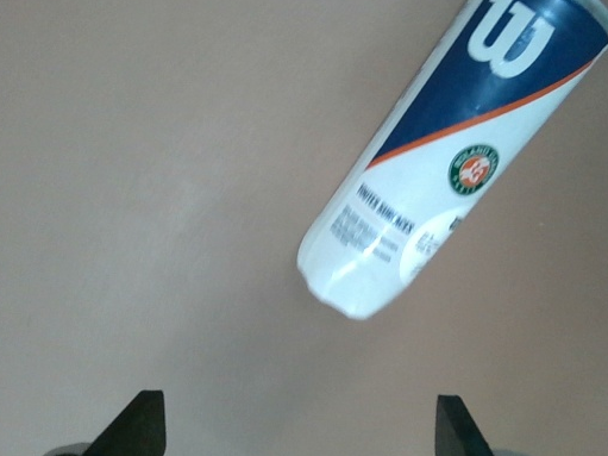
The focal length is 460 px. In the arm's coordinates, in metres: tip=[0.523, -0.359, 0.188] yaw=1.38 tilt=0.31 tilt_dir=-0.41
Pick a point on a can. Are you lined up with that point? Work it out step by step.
Can: pixel (531, 30)
Spot straight below the gripper: (326, 270)
Offset right in the picture ≈ 0.100 m
Offset up in the picture ≈ 0.130 m
Picture right, in the arm's axes = (cos(yaw), sin(yaw)) = (cos(1.38), sin(1.38)) = (0.190, 0.982)
Picture up, in the arm's axes = (-sin(yaw), cos(yaw)) = (-0.982, 0.190)
Move = offset right × picture right + offset up × picture up = 0.100 × (0.190, 0.982) + 0.130 × (-0.982, 0.190) = (-0.109, 0.123) m
New position = tip + move = (0.523, -0.359) + (-0.109, 0.123) = (0.414, -0.236) m
Distance to move = √((-0.109)² + 0.123²) = 0.164 m
Lined up (within 0.02 m)? 0.164 ≥ 0.02, so no
